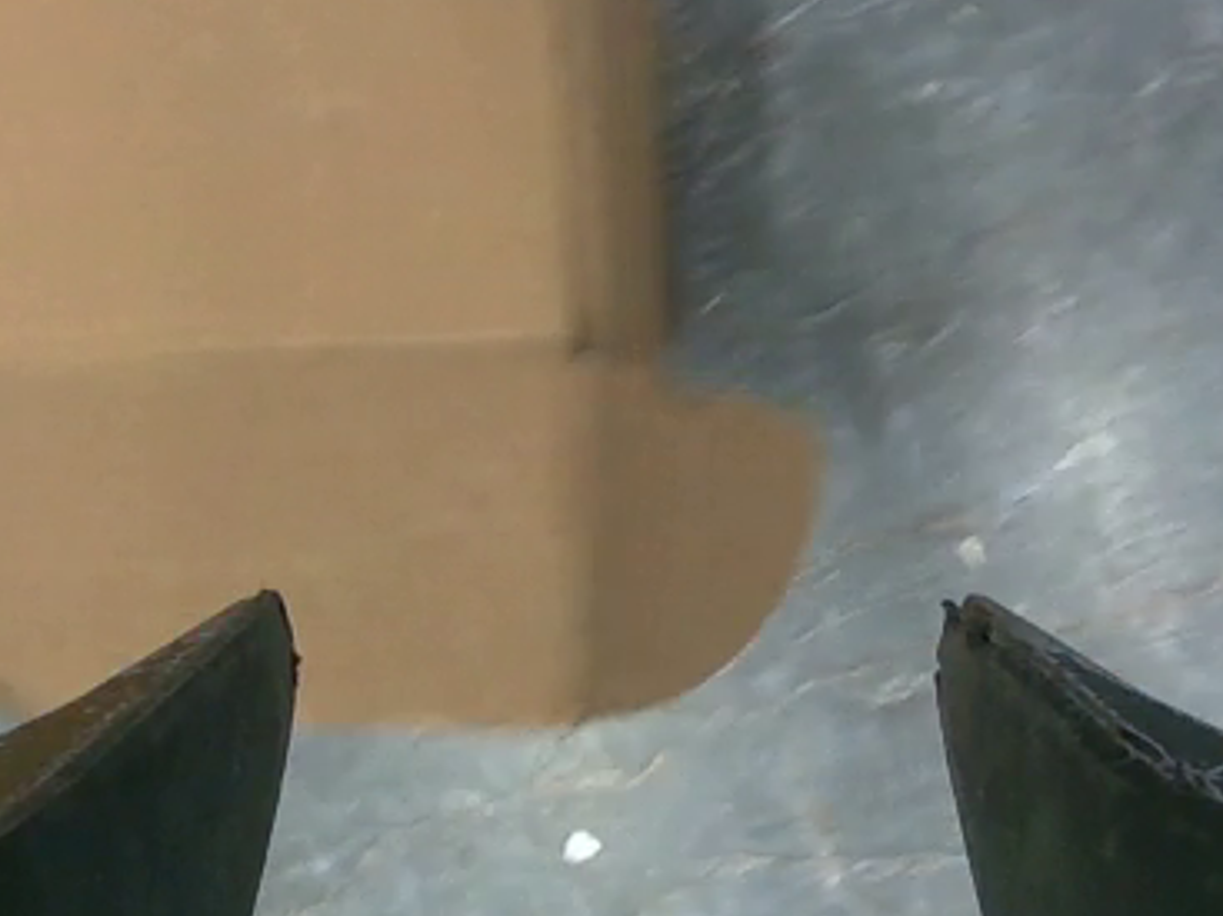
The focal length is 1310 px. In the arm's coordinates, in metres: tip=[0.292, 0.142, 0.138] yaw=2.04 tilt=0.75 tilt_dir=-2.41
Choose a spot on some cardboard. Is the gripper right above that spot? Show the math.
Cardboard: at (111, 124)
Going straight down, the gripper lands at: (697, 531)
Gap right in the image ≈ -0.099 m
Gap up in the image ≈ 0.065 m
Image right, in the arm's axes = (cos(yaw), sin(yaw)) = (cos(2.04), sin(2.04)) = (-0.452, 0.892)
Image up, in the arm's axes = (-sin(yaw), cos(yaw)) = (-0.892, -0.452)
Move = gap right * image right + gap up * image up = -0.099 * (-0.452, 0.892) + 0.065 * (-0.892, -0.452) = (-0.013, -0.118) m
Target = tip + move = (0.292, 0.142) + (-0.013, -0.118) = (0.279, 0.024) m
Length of the move = sqrt((-0.013)^2 + (-0.118)^2) = 0.119 m
Lined up (within 0.02 m)? 0.119 >= 0.02, so no
